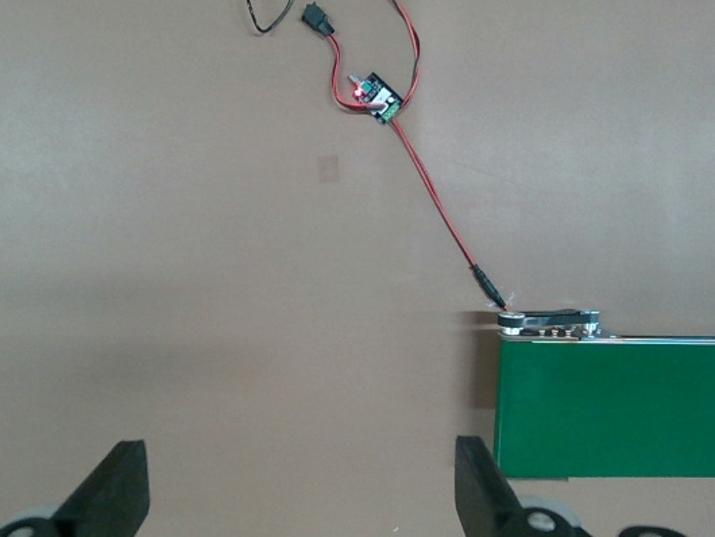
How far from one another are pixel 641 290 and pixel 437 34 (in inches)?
15.10

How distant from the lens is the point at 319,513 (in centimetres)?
63.3

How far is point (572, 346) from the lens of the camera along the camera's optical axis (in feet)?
1.838

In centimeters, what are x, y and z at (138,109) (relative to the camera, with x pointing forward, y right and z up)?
(56.2, -24.3, 17.6)

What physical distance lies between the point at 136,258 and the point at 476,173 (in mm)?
398

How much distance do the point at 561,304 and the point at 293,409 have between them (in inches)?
13.37

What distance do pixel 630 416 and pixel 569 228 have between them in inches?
8.43

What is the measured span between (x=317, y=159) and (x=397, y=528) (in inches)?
17.75

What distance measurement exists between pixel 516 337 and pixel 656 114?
1.026ft

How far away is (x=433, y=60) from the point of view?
1.906 feet

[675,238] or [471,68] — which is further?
[675,238]

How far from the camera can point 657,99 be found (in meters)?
0.606

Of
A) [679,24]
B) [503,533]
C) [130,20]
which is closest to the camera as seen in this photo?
[503,533]

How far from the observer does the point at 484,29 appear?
58.1 cm

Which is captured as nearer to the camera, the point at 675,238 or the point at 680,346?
the point at 680,346

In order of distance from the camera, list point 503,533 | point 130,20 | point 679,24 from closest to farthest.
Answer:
point 503,533 < point 130,20 < point 679,24

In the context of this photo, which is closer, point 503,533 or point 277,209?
point 503,533

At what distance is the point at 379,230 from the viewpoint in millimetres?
599

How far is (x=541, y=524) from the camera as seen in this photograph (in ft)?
0.348

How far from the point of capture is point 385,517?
64.0 centimetres

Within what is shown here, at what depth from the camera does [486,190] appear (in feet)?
1.979

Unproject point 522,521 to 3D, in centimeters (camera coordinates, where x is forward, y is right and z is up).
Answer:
(10.9, 3.4, -5.2)

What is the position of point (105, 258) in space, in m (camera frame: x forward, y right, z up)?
(0.578, -0.284, 0.012)
